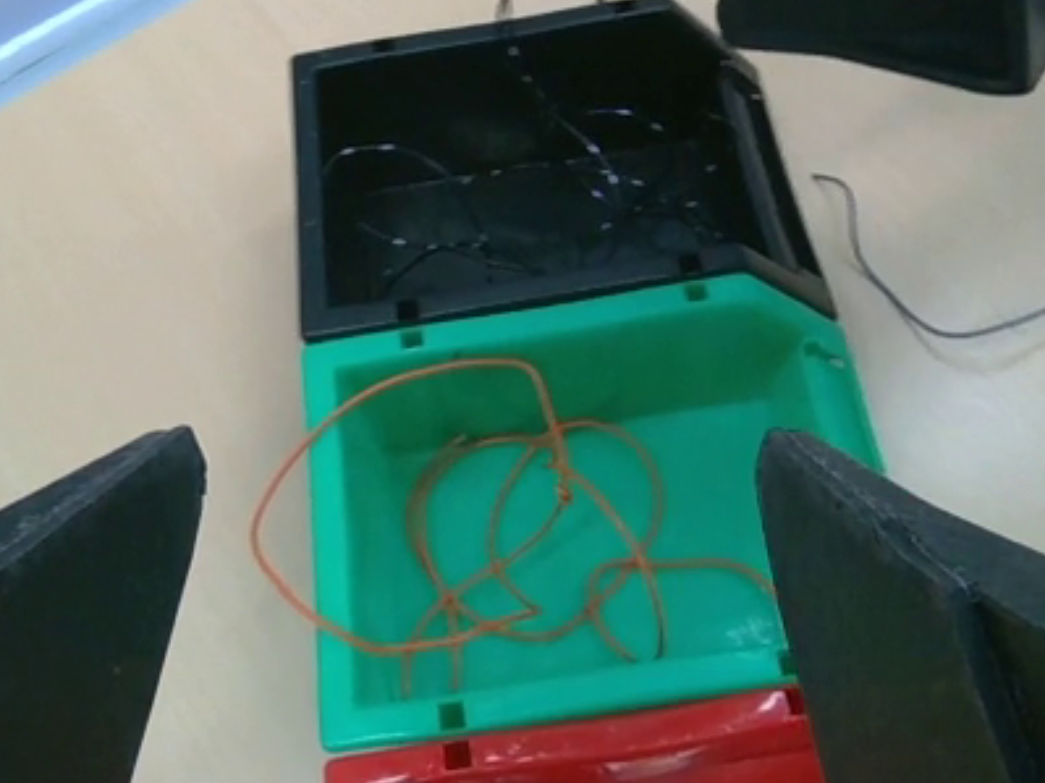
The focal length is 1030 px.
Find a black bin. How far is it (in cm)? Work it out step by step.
Position in the image: (577, 153)
Edges: (297, 177), (775, 152)
Size in pixels = √((775 - 297)² + (177 - 152)²) = 479 px
Actual size ≈ 17.9 cm
Distance from the camera = focal length · actual size / size in pixels = 1030 · 17.9 / 479 = 38.5 cm
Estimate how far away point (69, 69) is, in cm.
48.8
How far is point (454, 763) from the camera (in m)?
0.260
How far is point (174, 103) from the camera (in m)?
0.462
